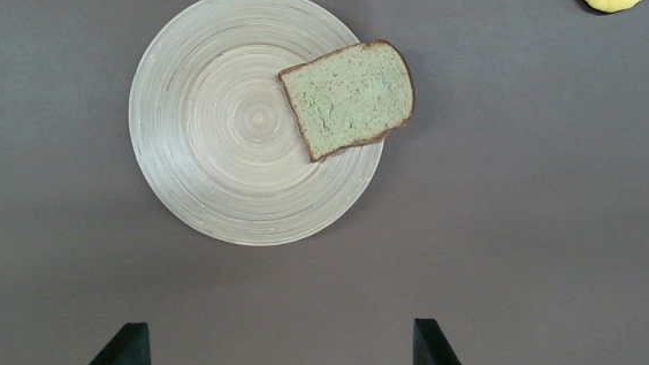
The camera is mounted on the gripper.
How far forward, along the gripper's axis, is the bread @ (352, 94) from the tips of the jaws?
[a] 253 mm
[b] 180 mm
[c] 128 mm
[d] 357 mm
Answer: d
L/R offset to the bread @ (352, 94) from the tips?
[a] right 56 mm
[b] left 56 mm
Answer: a
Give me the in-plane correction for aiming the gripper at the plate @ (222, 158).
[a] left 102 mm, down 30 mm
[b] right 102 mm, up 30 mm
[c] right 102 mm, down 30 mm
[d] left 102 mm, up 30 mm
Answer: d
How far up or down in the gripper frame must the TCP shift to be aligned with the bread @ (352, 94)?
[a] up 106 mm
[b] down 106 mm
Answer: a
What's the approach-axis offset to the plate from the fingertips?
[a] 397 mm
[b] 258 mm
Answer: a
